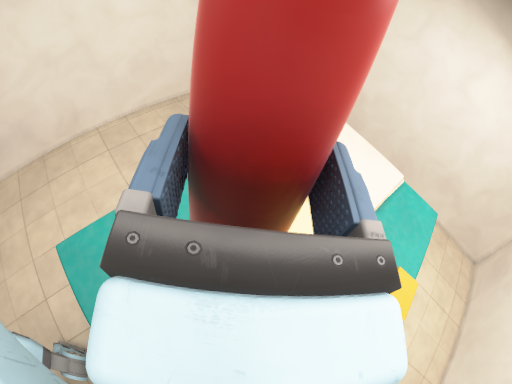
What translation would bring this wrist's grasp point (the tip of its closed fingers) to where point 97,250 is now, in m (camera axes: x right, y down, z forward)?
(-0.572, 0.233, 0.575)

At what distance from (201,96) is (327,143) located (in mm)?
52

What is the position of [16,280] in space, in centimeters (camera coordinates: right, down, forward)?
(-178.4, 65.9, 101.9)

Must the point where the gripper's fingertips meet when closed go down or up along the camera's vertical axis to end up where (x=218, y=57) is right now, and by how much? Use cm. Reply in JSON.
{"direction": "up", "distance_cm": 2.0}

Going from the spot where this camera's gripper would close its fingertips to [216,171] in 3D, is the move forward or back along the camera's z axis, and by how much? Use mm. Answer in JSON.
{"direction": "back", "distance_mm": 31}

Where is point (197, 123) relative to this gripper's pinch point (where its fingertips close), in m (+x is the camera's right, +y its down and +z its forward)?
(-0.023, -0.006, -0.039)

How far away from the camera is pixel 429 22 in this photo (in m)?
1.347

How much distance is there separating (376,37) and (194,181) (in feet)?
0.333

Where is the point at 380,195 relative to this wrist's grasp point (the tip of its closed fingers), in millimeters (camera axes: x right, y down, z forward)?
(659, 40, 1004)

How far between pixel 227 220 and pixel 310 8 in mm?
99

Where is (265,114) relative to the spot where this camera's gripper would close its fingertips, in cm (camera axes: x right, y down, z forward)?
(0.3, -0.3, -5.7)

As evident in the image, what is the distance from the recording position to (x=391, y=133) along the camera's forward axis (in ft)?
7.403

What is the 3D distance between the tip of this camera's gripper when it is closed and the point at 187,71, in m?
2.853

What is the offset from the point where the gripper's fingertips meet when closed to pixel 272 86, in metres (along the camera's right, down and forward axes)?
(0.005, -0.010, -0.064)

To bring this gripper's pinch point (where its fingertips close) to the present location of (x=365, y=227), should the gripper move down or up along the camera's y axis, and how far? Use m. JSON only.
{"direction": "down", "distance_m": 0.036}

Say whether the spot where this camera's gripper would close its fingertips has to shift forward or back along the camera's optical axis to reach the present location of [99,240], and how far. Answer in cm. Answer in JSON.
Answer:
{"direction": "forward", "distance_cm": 59.9}

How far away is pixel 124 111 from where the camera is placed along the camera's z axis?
223.2cm

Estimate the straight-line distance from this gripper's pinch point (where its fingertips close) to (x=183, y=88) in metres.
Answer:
2.928

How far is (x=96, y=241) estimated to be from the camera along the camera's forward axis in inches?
28.45

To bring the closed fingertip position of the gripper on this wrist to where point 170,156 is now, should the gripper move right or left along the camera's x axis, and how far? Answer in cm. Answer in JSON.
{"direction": "left", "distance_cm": 3.4}
